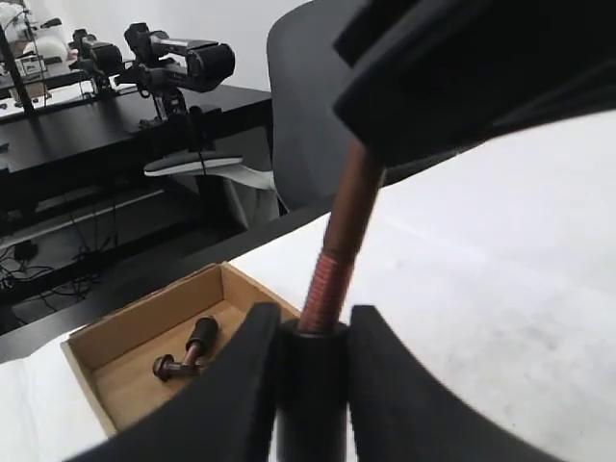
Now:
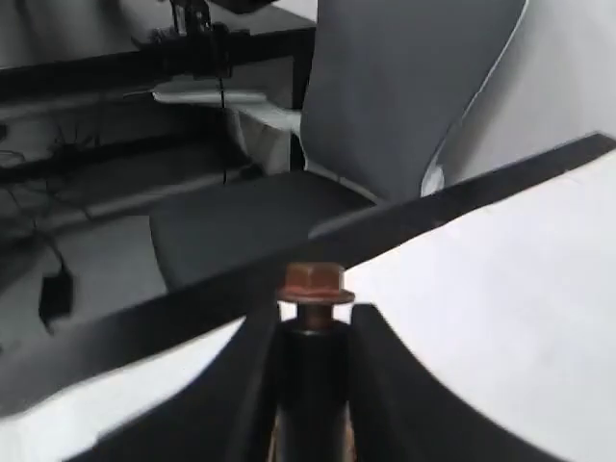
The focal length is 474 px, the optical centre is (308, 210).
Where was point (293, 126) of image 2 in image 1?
[270, 182]
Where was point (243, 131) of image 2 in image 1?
[241, 206]
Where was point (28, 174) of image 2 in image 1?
[56, 278]
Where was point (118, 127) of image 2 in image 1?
[133, 225]
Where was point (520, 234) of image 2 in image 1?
[410, 190]
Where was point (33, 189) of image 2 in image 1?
[61, 290]
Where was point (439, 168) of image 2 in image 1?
hidden
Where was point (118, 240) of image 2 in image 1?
hidden
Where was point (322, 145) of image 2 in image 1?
[294, 189]
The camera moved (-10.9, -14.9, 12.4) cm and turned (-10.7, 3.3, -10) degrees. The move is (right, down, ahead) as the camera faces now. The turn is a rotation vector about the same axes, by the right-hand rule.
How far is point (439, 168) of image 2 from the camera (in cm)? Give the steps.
In image 1: hidden, so can't triangulate
Depth by eye ≈ 89.1 cm
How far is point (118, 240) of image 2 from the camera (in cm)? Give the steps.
In image 1: hidden, so can't triangulate
Depth by eye ≈ 158.6 cm
